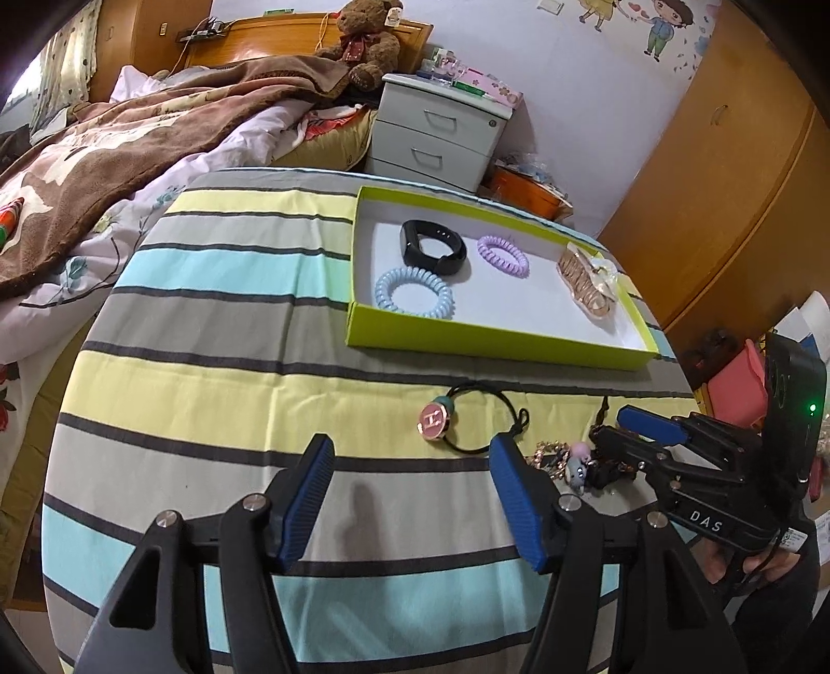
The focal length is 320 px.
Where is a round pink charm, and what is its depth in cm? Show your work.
Position in the image: (433, 420)
Endpoints: (424, 438), (441, 405)
Size in the image = sqrt((441 - 424)**2 + (438 - 405)**2) = 37 px
Real size ~ 1.9 cm
Distance = focal length * real size / size in the image = 320 * 1.9 / 37 = 16.4 cm
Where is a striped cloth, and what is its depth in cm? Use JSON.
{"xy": [214, 361], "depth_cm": 15.4}
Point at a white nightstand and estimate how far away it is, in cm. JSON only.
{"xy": [436, 134], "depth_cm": 79.6}
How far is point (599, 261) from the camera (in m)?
0.283
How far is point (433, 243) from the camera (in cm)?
26.7
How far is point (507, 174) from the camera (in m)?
1.027
